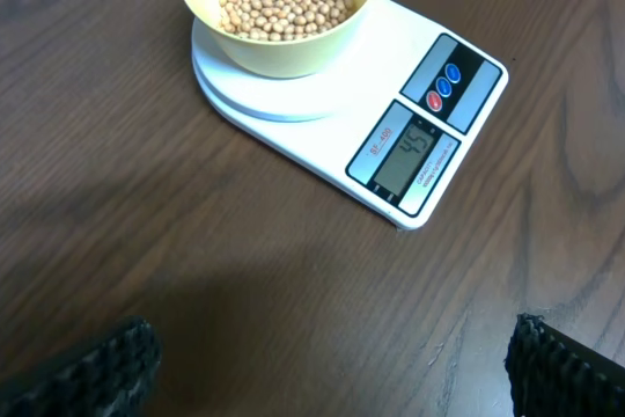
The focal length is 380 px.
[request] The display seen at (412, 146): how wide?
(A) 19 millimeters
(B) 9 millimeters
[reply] (A)
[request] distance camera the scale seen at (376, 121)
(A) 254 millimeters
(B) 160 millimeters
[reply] (A)
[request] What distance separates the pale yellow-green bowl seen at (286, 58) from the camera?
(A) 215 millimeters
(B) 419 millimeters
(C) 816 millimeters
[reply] (A)
